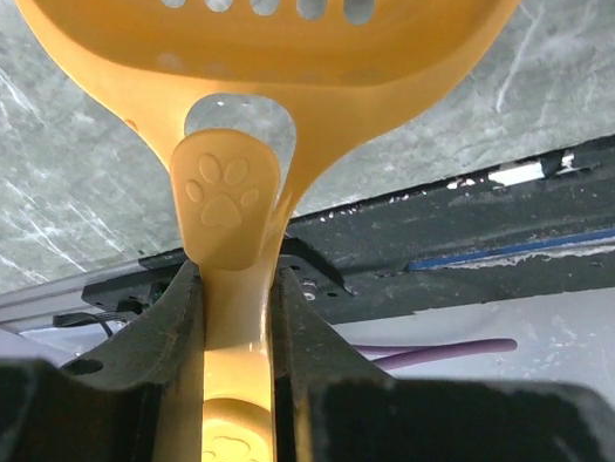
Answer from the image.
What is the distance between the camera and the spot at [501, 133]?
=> It's roughly 7.4 inches from the lens.
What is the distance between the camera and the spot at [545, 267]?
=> It's roughly 10.4 inches from the lens.
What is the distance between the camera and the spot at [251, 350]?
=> It's roughly 5.2 inches from the lens.
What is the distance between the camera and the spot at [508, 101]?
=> It's roughly 6.8 inches from the lens.
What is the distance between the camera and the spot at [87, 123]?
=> It's roughly 8.0 inches from the lens.
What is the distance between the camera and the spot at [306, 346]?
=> It's roughly 3.4 inches from the lens.
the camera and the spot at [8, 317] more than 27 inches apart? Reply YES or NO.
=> NO
